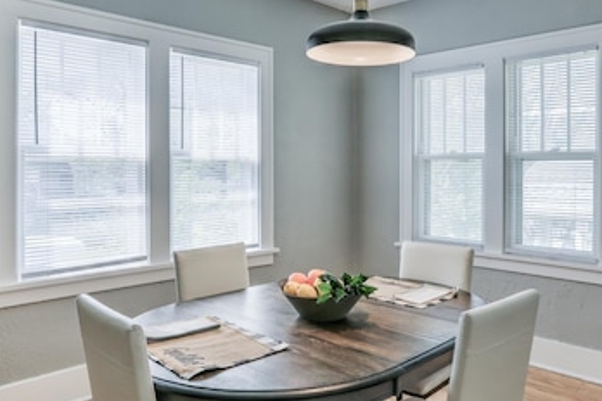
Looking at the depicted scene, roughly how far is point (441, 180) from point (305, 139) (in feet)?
3.75

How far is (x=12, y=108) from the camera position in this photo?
9.09ft

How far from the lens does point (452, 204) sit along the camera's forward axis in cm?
404

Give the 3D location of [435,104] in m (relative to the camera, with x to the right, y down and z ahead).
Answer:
(1.08, -0.78, 4.11)

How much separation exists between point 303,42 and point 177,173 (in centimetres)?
153

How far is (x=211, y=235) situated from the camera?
3703 mm

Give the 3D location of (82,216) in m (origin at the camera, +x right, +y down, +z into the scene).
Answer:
(-1.25, 0.09, 3.09)

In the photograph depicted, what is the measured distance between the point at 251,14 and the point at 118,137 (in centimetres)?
137

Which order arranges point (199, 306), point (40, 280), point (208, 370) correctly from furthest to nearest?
point (40, 280) > point (199, 306) > point (208, 370)

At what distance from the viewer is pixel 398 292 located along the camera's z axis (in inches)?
97.9

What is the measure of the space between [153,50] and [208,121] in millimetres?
607

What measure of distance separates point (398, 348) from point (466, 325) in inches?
13.6

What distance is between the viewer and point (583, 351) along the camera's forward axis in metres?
3.32

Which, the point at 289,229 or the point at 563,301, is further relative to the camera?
the point at 289,229

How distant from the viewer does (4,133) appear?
9.03 feet

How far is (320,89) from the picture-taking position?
14.2 ft

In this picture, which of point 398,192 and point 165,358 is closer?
point 165,358

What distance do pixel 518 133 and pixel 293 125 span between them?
169 cm

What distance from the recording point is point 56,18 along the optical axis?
2863 mm

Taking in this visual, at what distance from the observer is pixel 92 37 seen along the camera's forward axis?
3037 millimetres

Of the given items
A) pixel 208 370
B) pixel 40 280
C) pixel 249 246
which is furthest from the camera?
pixel 249 246

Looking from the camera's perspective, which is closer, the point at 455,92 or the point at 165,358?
the point at 165,358

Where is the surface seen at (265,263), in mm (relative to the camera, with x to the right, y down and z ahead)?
(-257, 463, 3981)
